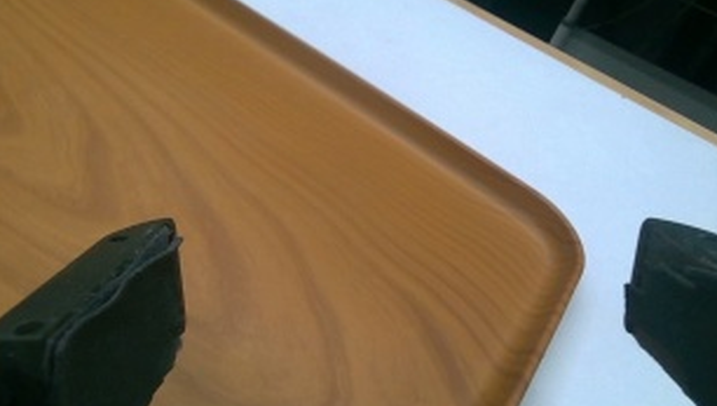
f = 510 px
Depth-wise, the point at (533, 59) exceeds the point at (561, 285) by 21 cm.
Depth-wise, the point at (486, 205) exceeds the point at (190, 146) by 3 cm.
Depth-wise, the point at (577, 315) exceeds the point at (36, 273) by 6 cm.
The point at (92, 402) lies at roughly 6 cm from the camera.
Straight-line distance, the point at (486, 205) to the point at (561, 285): 5 cm.
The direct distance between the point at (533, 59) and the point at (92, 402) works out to 40 cm.
